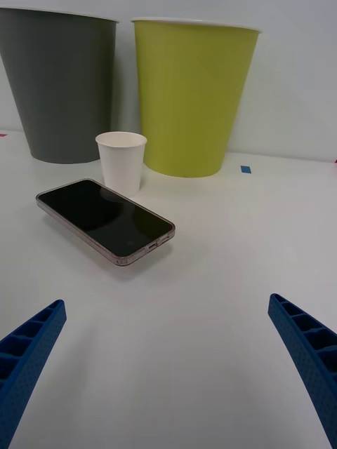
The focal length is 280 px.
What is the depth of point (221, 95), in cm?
42.0
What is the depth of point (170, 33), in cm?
36.6
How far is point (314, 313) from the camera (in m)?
0.255
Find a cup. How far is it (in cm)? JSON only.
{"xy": [120, 162], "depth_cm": 37.5}
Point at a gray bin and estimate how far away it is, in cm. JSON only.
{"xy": [60, 84], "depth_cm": 43.1}
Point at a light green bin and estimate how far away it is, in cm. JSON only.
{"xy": [190, 95], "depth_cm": 41.2}
